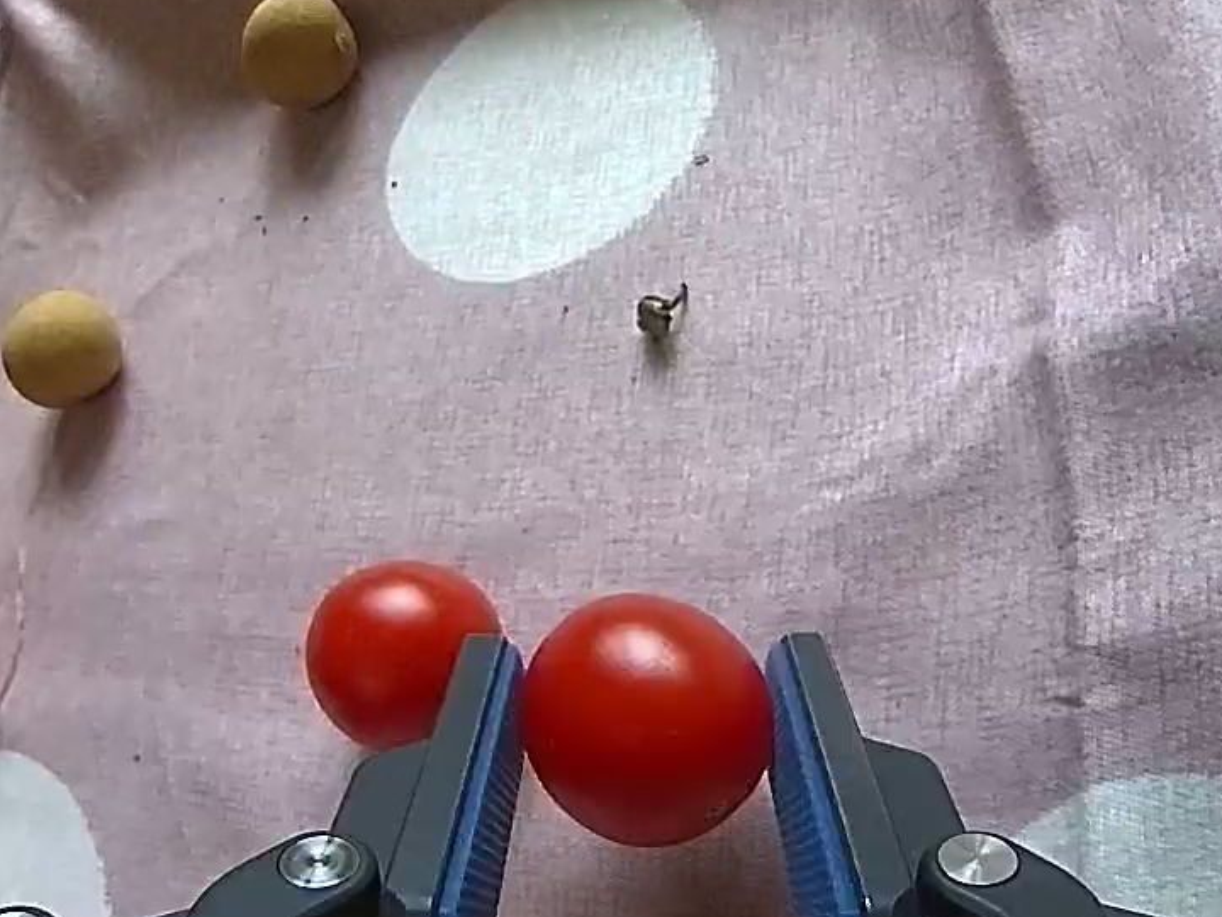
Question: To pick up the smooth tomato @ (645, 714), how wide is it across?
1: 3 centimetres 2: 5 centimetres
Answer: 1: 3 centimetres

